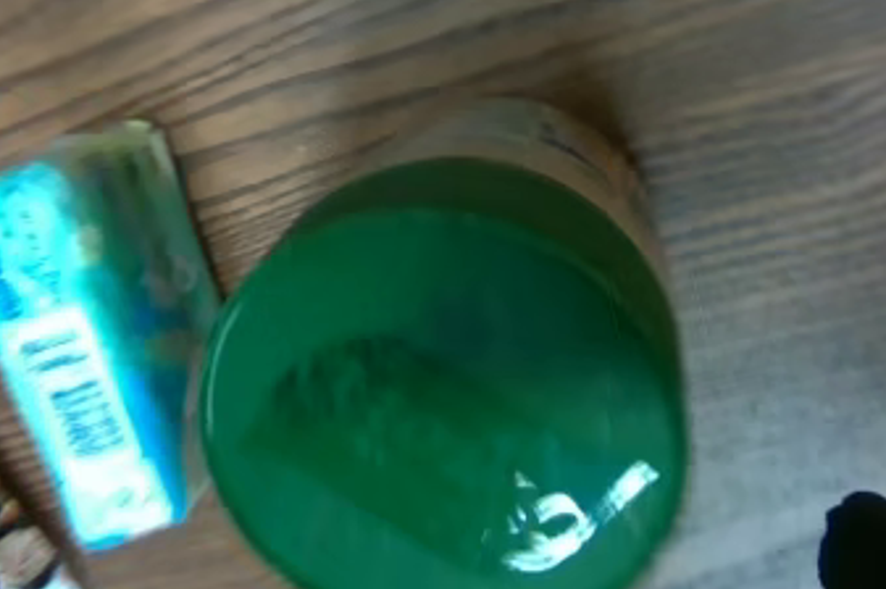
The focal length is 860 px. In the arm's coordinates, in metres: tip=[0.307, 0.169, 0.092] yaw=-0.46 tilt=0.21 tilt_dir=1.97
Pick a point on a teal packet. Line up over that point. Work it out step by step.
Teal packet: pixel (67, 227)
Spot straight below the gripper: (450, 452)
Error right in the picture ≈ -0.075 m
Error up in the picture ≈ 0.015 m
Picture right, in the arm's axes = (cos(yaw), sin(yaw)) = (cos(-0.46), sin(-0.46)) = (0.896, -0.444)
Picture up, in the arm's axes = (-sin(yaw), cos(yaw)) = (0.444, 0.896)
Move = error right × picture right + error up × picture up = -0.075 × (0.896, -0.444) + 0.015 × (0.444, 0.896) = (-0.061, 0.047) m
Goal = tip + move = (0.307, 0.169) + (-0.061, 0.047) = (0.246, 0.216) m
Distance to move = √((-0.061)² + 0.047²) = 0.077 m
Lined up to begin with (within 0.02 m)? 0.077 ≥ 0.02, so no
